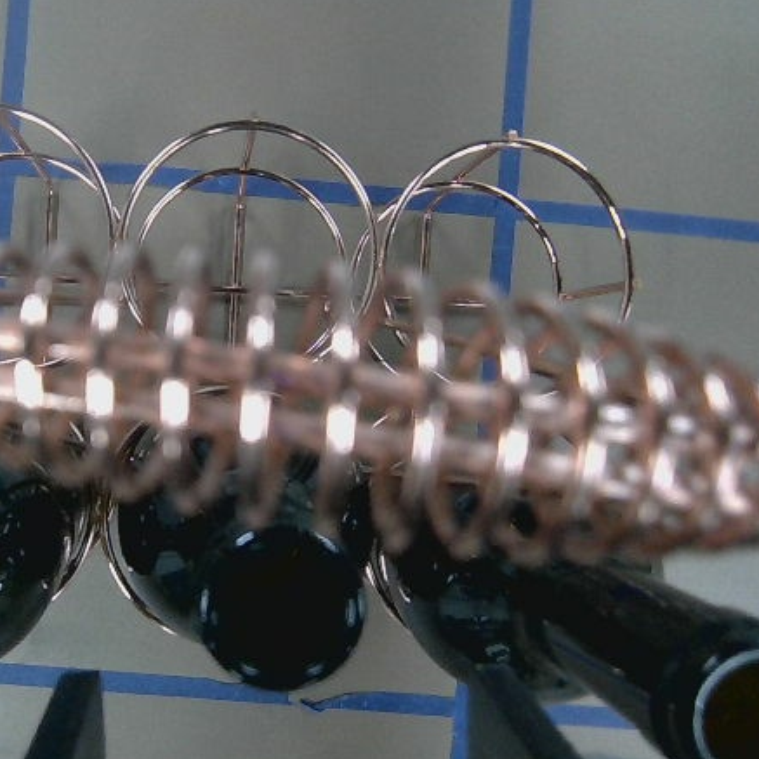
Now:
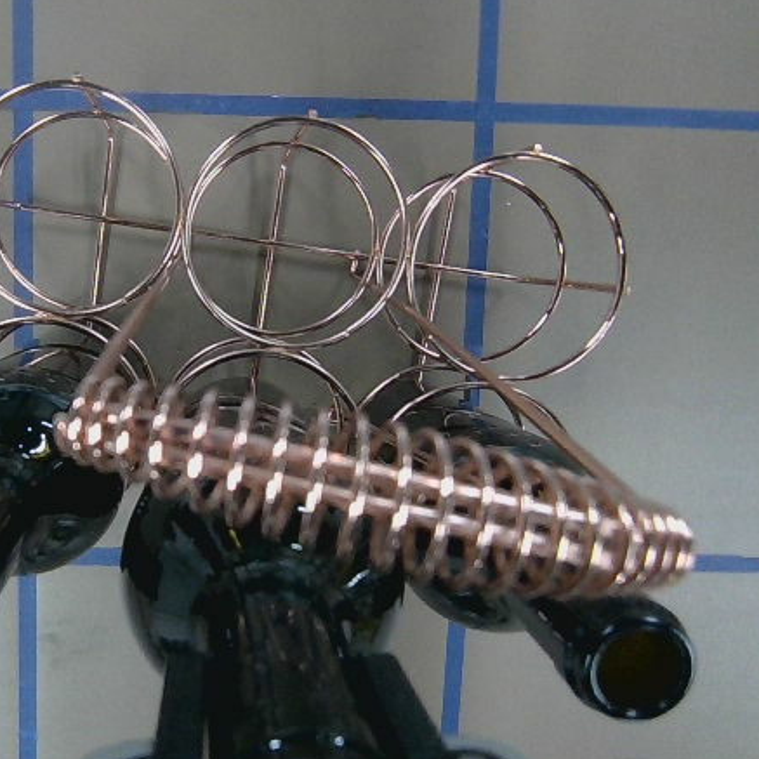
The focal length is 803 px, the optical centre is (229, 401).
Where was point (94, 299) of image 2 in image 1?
hidden
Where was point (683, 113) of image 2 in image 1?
[721, 222]
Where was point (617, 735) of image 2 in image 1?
out of view
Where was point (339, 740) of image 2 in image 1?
on the gripper
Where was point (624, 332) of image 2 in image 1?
hidden
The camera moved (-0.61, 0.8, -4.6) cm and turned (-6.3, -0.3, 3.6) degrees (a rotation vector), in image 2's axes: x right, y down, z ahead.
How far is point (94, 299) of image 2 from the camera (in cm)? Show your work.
Match in image 1: hidden, so can't triangulate
Depth by eye: about 41.7 cm
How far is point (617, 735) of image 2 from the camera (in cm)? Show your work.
Match in image 1: out of view, so can't triangulate
Depth by eye: about 45.7 cm
